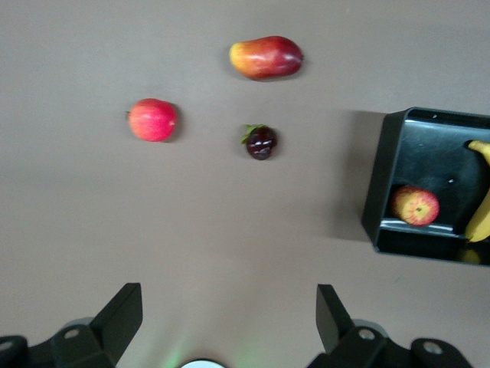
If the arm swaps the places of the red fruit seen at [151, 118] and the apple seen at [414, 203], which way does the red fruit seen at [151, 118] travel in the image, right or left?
right
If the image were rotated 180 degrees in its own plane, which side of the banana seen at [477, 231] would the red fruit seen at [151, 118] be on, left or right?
right
